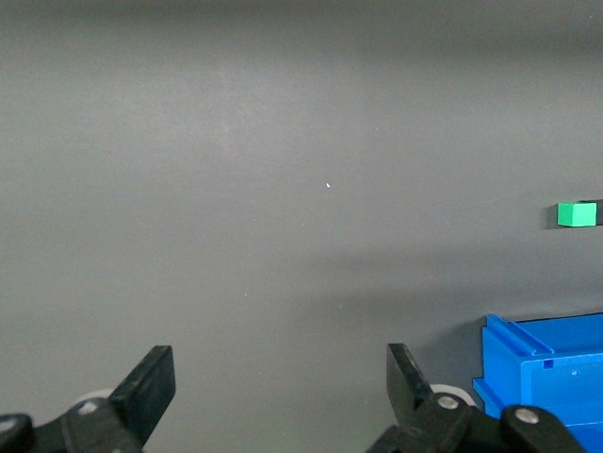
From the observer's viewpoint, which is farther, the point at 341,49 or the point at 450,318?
the point at 450,318

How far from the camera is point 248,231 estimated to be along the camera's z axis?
588 mm

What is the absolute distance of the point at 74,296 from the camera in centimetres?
60.2

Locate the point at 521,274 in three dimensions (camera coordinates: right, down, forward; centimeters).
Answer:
(36.0, 7.2, 60.2)

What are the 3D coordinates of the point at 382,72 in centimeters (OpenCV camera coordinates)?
(11.9, -24.0, 55.1)

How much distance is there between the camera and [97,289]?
0.600 m

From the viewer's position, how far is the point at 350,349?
62.0 centimetres

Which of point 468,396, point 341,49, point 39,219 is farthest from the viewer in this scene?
point 468,396

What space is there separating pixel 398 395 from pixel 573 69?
63.9 centimetres

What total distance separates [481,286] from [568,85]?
337 mm

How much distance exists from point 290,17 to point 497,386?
25.59 inches

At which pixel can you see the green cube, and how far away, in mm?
[576,214], 563 mm

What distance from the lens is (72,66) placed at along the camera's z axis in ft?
1.788

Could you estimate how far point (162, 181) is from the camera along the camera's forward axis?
574 mm

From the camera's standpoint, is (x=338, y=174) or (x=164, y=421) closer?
(x=338, y=174)

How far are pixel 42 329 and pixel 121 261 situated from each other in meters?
0.185

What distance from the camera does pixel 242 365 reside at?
2.043ft

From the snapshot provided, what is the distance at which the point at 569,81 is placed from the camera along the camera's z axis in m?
0.554
